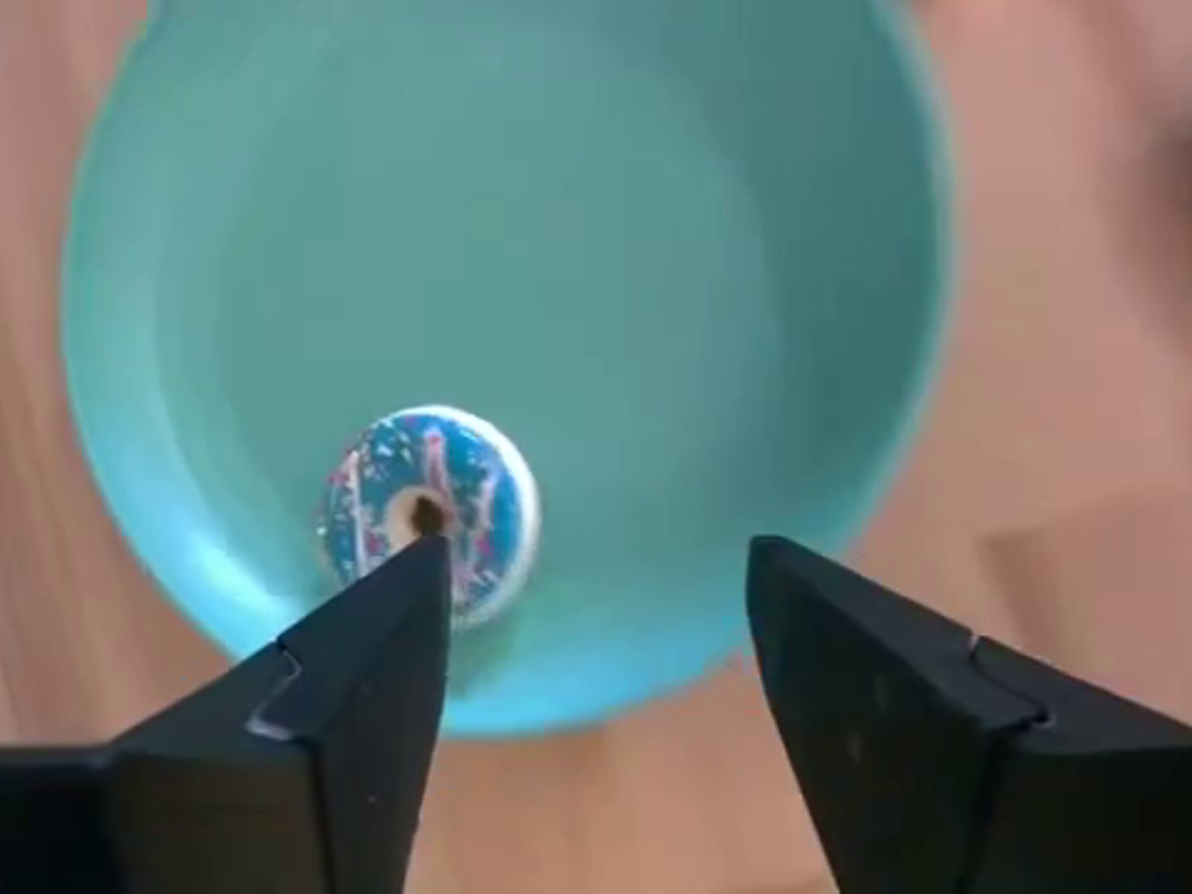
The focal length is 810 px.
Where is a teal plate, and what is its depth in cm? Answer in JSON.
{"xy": [562, 214], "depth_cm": 18.7}
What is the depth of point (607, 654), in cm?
17.0
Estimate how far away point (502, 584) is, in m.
0.173
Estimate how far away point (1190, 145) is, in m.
0.158
